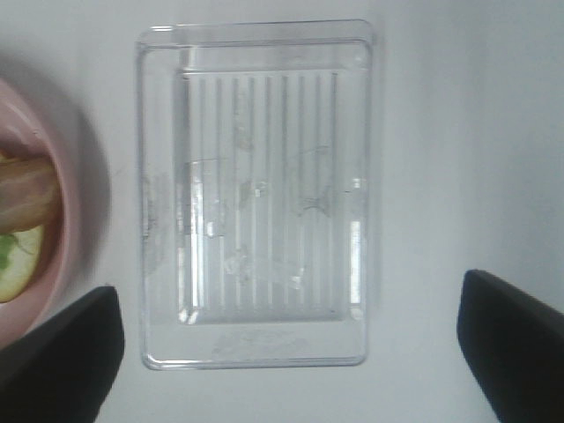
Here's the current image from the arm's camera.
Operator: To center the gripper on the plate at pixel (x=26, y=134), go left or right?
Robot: left
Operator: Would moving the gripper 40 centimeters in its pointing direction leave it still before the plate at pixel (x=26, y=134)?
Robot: no
